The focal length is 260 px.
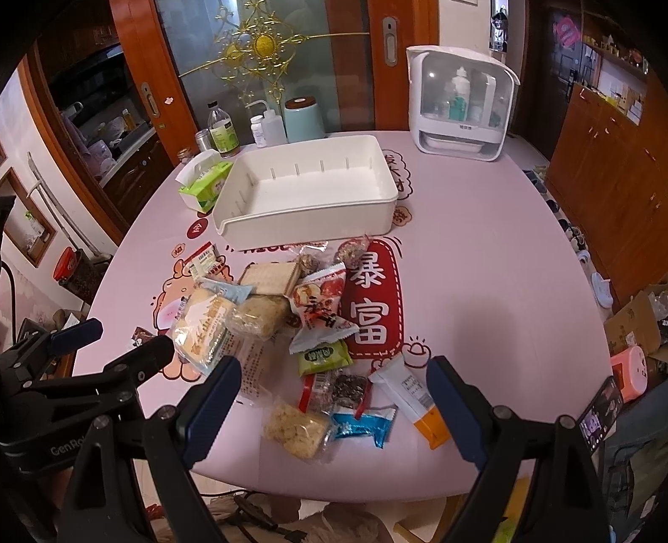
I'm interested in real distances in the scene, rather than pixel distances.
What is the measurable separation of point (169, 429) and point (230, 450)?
27.8 centimetres

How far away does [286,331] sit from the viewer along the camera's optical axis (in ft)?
1.084

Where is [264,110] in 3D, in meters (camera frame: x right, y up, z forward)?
(-0.222, 0.522, 0.693)

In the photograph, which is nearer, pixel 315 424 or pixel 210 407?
pixel 210 407

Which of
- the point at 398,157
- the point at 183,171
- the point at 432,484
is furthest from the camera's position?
the point at 398,157

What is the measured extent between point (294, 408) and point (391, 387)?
4.60 inches

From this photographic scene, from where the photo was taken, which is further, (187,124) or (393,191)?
(187,124)

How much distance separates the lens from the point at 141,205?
4.204 feet

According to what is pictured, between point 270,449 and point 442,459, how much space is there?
0.700 feet

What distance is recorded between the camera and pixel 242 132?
2.453 feet

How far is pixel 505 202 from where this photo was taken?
47.2cm

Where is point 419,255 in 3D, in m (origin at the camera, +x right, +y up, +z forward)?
(0.141, 0.028, 0.409)

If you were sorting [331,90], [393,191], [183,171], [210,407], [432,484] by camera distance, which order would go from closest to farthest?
1. [210,407]
2. [432,484]
3. [393,191]
4. [183,171]
5. [331,90]

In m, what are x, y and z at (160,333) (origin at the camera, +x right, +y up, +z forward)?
(-0.306, -0.105, 0.371)

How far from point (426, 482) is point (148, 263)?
0.655m

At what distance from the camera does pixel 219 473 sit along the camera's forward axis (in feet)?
0.775

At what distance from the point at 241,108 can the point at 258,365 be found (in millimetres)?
791

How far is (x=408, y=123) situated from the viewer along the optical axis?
689mm

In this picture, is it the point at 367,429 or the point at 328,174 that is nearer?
the point at 367,429

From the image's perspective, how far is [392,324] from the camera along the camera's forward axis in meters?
0.344

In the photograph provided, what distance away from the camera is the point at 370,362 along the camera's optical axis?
0.316 m

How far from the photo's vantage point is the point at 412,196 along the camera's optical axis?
49.8cm

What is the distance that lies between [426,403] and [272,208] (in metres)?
0.453
